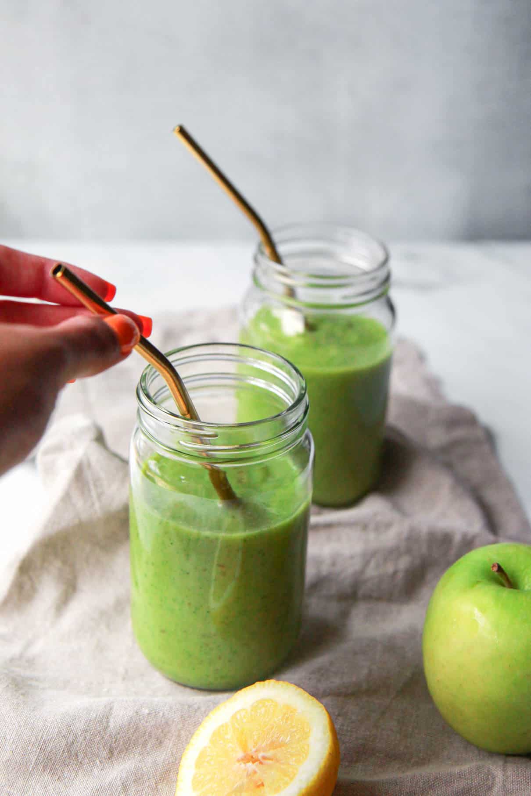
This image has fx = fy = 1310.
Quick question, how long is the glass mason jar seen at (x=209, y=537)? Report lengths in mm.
141
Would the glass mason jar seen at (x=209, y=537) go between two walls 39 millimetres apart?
no
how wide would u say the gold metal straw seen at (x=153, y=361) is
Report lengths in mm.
6
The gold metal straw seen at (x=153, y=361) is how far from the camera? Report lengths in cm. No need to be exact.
50
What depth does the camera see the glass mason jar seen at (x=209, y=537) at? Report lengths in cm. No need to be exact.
52
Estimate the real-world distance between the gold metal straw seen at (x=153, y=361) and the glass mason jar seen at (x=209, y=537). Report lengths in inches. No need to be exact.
3
